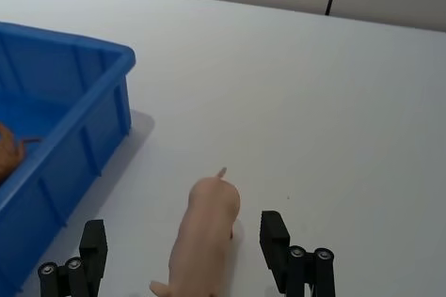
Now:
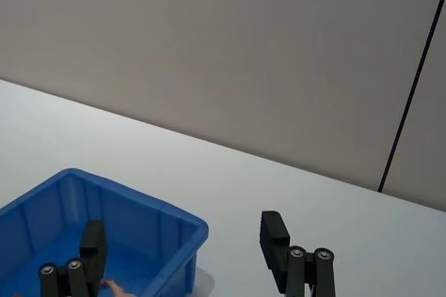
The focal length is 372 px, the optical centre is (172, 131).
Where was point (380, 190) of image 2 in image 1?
[328, 13]
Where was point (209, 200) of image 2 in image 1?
[142, 45]
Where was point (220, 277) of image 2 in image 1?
[160, 116]
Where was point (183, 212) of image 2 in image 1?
[102, 42]
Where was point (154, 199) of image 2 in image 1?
[67, 34]
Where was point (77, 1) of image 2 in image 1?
out of view
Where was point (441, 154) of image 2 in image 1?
out of view
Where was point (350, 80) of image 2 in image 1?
out of view
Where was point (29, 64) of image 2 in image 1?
out of view
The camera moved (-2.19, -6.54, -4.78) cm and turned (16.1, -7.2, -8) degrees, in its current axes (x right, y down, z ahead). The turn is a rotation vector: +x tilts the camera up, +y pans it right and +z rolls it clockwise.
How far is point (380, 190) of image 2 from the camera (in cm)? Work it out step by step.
Same point in image 1: (328, 13)
Lens distortion: small
With the camera's turn undone = (328, 13) rotated by (-16.1, 7.2, 8) degrees = (387, 143)
Shift in y = 143 - 190 = -47 px
Pixels from centre = 143 - 131 = 12 px
Depth = (focal length * move down - pixels from centre * move ahead) / shift = (372 * (-6.54) - 12 * (-4.78)) / (-47) = (-2432.88 - (-57.36)) / (-47) = -2375.52 / (-47) = 50.5 cm
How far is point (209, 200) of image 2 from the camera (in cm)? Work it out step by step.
Same point in image 1: (142, 45)
Lens distortion: small
With the camera's turn undone = (142, 45) rotated by (-16.1, 7.2, 8) degrees = (194, 151)
Shift in y = 151 - 200 = -49 px
Pixels from centre = 151 - 131 = 20 px
Depth = (focal length * move down - pixels from centre * move ahead) / shift = (372 * (-6.54) - 20 * (-4.78)) / (-49) = (-2432.88 - (-95.6)) / (-49) = -2337.28 / (-49) = 47.7 cm
